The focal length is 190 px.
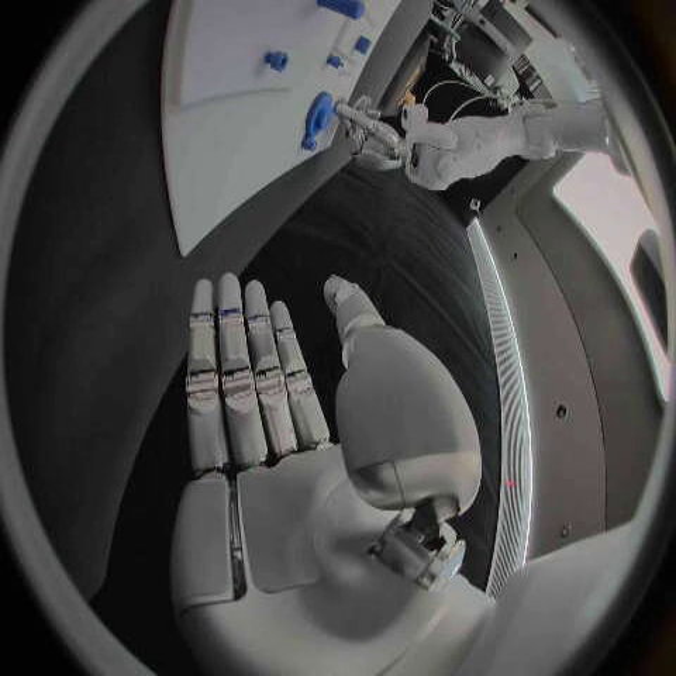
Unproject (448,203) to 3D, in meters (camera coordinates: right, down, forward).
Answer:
(1.803, -1.679, 2.349)

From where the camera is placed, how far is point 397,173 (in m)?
1.752

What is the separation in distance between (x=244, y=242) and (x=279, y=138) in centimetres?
13.6

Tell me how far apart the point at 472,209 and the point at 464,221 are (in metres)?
0.226

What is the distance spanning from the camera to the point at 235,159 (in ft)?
0.450

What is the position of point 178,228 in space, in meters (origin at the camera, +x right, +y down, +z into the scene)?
(-0.131, -0.074, 0.118)

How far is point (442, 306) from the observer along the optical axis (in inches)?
46.39

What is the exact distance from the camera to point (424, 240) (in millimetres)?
1404

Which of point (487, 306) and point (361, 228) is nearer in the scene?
point (361, 228)

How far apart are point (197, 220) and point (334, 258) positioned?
0.797m

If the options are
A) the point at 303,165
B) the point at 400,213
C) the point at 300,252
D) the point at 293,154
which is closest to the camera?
the point at 293,154

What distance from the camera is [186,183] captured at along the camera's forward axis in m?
0.101

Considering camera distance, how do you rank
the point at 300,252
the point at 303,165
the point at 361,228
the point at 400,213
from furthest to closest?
1. the point at 400,213
2. the point at 361,228
3. the point at 300,252
4. the point at 303,165

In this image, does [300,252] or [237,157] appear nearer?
[237,157]

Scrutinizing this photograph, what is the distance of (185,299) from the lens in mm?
180

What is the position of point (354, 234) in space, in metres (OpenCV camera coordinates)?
(0.122, -0.473, 1.016)

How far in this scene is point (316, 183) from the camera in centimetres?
44.6

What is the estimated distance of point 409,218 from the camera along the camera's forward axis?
141.2 centimetres

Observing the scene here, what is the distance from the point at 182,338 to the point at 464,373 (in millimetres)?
1358

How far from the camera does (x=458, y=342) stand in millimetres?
1124

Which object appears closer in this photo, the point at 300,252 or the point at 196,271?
the point at 196,271

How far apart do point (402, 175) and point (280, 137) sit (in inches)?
89.08

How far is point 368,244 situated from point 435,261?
713 mm
